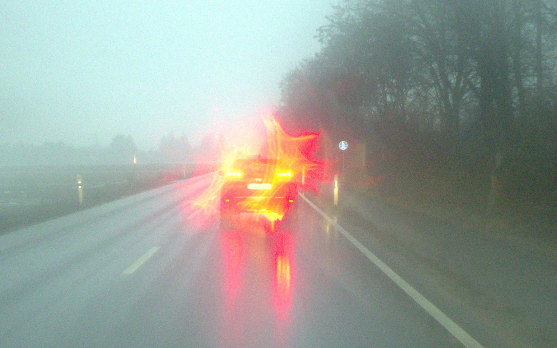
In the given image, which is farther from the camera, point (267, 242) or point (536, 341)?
point (267, 242)

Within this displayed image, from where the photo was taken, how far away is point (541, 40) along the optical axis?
44842 mm

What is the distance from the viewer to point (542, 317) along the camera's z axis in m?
11.3

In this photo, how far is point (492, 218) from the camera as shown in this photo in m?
28.5

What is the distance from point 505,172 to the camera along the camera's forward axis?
28.5 meters

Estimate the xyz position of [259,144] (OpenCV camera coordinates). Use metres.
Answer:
(-0.42, -0.63, 23.24)

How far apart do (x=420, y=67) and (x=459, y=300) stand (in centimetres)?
3495

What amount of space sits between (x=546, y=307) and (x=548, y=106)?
12.0 metres

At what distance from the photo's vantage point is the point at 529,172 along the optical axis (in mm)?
27573

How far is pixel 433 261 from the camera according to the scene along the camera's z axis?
16.3 metres

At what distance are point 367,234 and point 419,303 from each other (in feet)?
34.2

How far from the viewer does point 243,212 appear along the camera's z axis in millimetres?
23015

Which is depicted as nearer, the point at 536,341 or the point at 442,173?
the point at 536,341

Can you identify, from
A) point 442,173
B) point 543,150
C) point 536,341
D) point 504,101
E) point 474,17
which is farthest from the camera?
point 504,101

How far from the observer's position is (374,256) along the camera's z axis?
17.1 meters

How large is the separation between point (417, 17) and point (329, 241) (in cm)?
2206

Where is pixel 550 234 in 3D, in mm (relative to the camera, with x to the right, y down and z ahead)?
(6070, 1342, 24050)

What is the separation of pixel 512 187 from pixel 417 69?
18397 millimetres

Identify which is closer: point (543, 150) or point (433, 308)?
point (433, 308)

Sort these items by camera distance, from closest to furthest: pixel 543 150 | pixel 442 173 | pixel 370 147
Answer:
1. pixel 543 150
2. pixel 442 173
3. pixel 370 147

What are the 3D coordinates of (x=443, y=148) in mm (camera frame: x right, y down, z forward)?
(6189, -928, 40258)

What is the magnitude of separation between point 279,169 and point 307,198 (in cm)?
86

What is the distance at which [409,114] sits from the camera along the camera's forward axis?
42013mm
